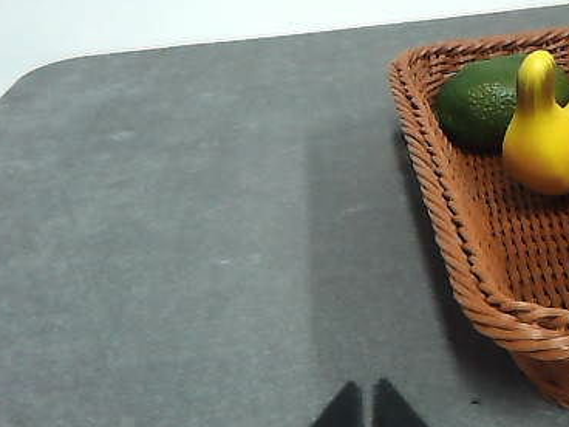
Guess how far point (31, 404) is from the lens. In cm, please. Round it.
About 31 centimetres
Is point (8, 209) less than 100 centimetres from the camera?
Yes
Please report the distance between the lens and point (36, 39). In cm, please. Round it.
About 72 centimetres
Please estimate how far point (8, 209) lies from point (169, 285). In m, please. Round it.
About 0.15 metres
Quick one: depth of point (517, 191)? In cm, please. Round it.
About 38 centimetres
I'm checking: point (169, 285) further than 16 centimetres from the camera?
Yes
